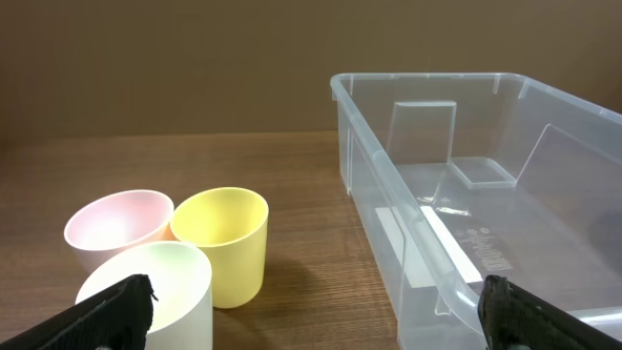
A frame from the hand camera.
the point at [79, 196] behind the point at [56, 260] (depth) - 9.6 centimetres.
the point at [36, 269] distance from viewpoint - 33.2 centimetres.
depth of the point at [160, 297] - 25.5 centimetres.
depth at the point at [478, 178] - 48.2 centimetres.
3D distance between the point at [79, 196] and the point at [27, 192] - 7.1 centimetres.
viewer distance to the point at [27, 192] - 44.6 centimetres.
